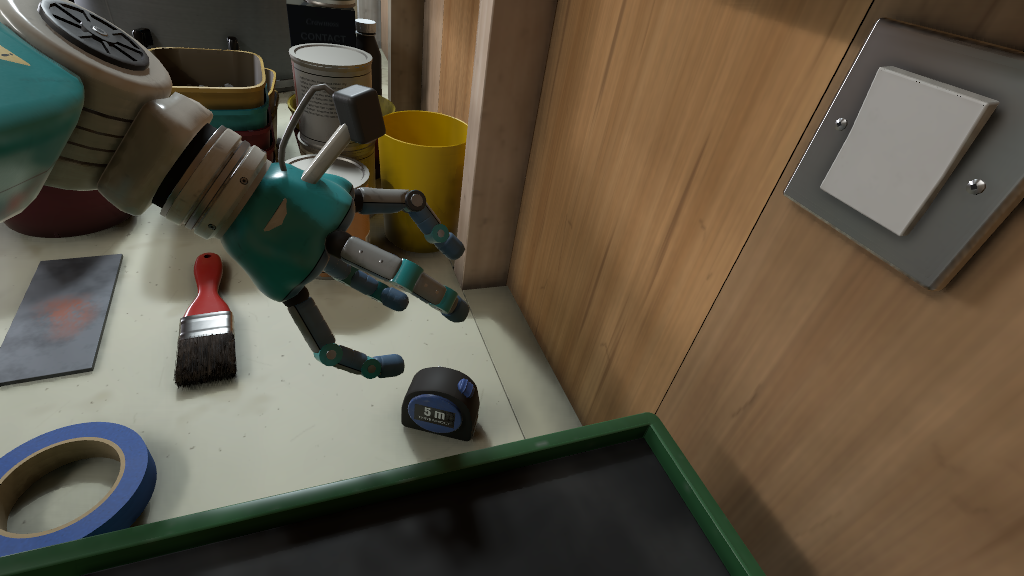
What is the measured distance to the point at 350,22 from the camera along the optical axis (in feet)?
2.772

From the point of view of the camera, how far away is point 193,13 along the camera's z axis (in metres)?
0.981

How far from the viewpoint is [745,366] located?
30.6 cm

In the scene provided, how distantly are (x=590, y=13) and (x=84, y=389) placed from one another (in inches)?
23.09

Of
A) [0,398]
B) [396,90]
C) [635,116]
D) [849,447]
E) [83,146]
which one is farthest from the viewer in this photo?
[396,90]

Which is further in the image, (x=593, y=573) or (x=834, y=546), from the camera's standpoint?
(x=834, y=546)

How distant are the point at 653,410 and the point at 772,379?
5.02 inches

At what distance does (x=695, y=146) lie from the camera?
0.328m

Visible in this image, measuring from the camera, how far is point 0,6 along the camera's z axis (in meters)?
0.197

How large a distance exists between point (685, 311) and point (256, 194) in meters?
0.287

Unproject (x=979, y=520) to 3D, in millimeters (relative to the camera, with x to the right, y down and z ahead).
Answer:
(192, 96, 200)

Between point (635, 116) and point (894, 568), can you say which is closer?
point (894, 568)

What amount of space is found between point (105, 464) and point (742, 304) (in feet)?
1.702

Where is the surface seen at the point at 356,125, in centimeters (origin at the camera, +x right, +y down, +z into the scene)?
(-8.0, -8.4, 25.0)

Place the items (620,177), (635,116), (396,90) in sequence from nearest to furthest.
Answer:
(635,116)
(620,177)
(396,90)

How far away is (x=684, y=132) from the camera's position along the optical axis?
0.336 m

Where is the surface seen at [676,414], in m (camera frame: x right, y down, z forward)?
(0.126, 0.097, 0.374)

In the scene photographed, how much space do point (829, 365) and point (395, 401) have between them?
390 millimetres

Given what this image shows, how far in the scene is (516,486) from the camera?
23.6 cm

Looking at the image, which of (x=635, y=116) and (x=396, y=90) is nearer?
(x=635, y=116)

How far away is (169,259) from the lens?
2.055 ft

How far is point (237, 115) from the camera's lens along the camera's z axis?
2.000 feet

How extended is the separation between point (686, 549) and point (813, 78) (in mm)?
240
